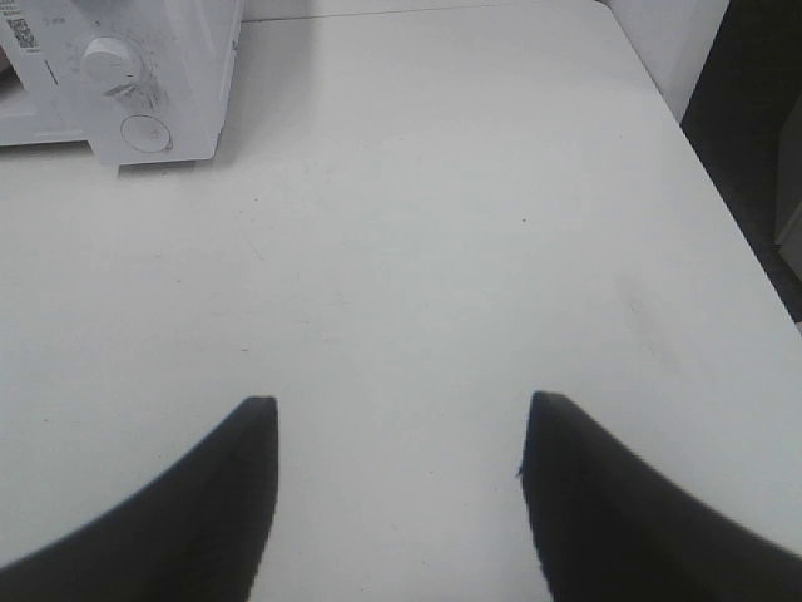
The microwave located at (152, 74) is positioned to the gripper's left.
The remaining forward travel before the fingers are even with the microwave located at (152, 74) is 374 millimeters.
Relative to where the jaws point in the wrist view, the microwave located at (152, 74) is 47 millimeters up.
